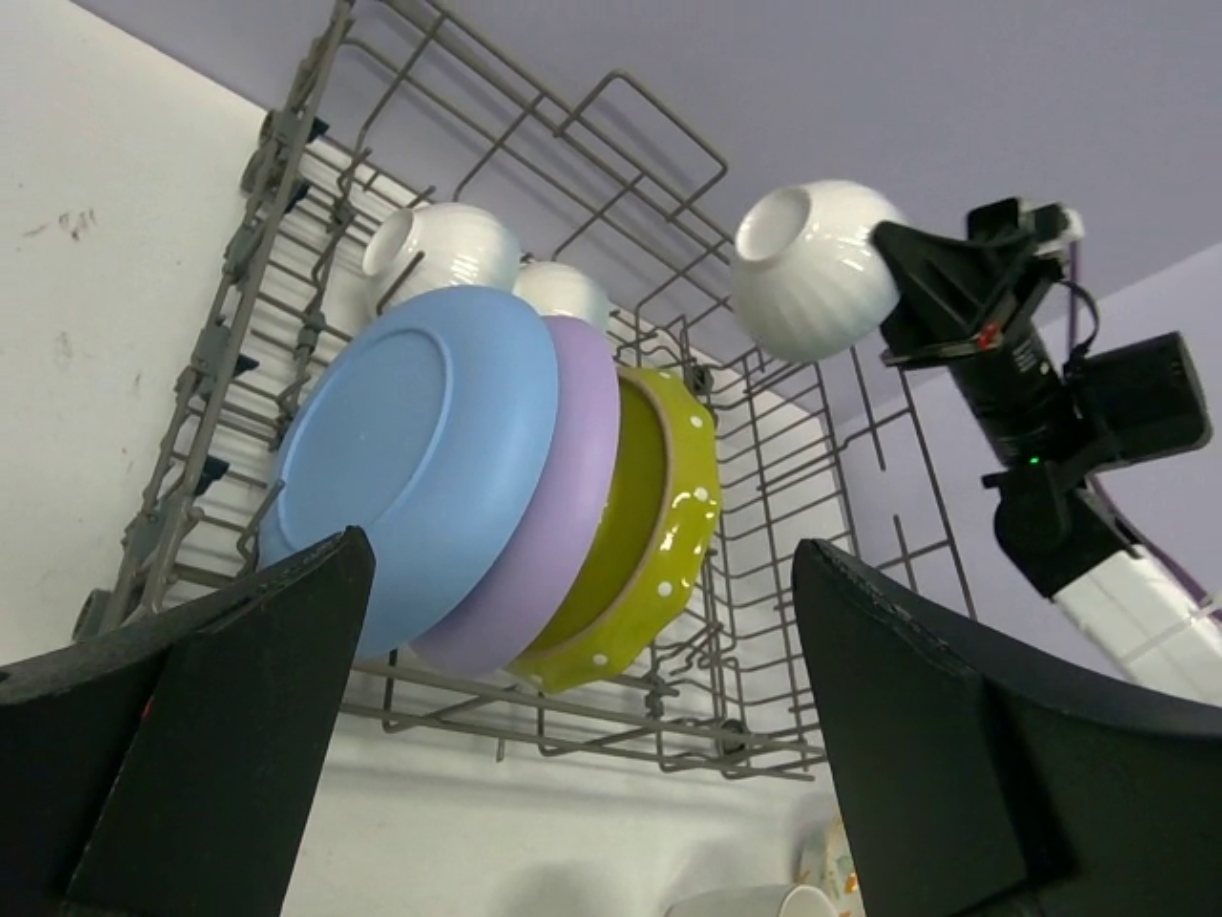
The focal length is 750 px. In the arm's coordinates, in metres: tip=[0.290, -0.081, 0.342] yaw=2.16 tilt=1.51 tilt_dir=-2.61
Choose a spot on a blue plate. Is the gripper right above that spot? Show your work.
Blue plate: at (417, 444)
Going straight down, the gripper lands at: (118, 785)
Error right in the image ≈ 0.031 m
Error up in the image ≈ 0.120 m
Image right, in the arm's axes = (cos(yaw), sin(yaw)) = (cos(2.16), sin(2.16)) = (-0.556, 0.831)
Image up, in the arm's axes = (-sin(yaw), cos(yaw)) = (-0.831, -0.556)
Move = error right × image right + error up × image up = 0.031 × (-0.556, 0.831) + 0.120 × (-0.831, -0.556) = (-0.117, -0.041) m
New position = tip + move = (0.290, -0.081) + (-0.117, -0.041) = (0.173, -0.122) m
Length of the move = √((-0.117)² + (-0.041)²) = 0.124 m
Lined up (within 0.02 m)? 0.124 ≥ 0.02, so no
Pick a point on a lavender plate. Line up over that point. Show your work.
Lavender plate: at (520, 593)
Going straight down, the gripper lands at: (118, 785)
Error right in the image ≈ 0.083 m
Error up in the image ≈ 0.063 m
Image right, in the arm's axes = (cos(yaw), sin(yaw)) = (cos(2.16), sin(2.16)) = (-0.556, 0.831)
Image up, in the arm's axes = (-sin(yaw), cos(yaw)) = (-0.831, -0.556)
Move = error right × image right + error up × image up = 0.083 × (-0.556, 0.831) + 0.063 × (-0.831, -0.556) = (-0.099, 0.034) m
New position = tip + move = (0.290, -0.081) + (-0.099, 0.034) = (0.191, -0.047) m
Length of the move = √((-0.099)² + 0.034²) = 0.105 m
Already lined up (within 0.02 m)? 0.105 ≥ 0.02, so no
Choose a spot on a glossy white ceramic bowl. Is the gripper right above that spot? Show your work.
Glossy white ceramic bowl: at (554, 287)
Going straight down, the gripper lands at: (118, 785)
Error right in the image ≈ 0.133 m
Error up in the image ≈ 0.336 m
Image right, in the arm's axes = (cos(yaw), sin(yaw)) = (cos(2.16), sin(2.16)) = (-0.556, 0.831)
Image up, in the arm's axes = (-sin(yaw), cos(yaw)) = (-0.831, -0.556)
Move = error right × image right + error up × image up = 0.133 × (-0.556, 0.831) + 0.336 × (-0.831, -0.556) = (-0.353, -0.076) m
New position = tip + move = (0.290, -0.081) + (-0.353, -0.076) = (-0.063, -0.157) m
Length of the move = √((-0.353)² + (-0.076)²) = 0.361 m
Lined up (within 0.02 m)? 0.361 ≥ 0.02, so no
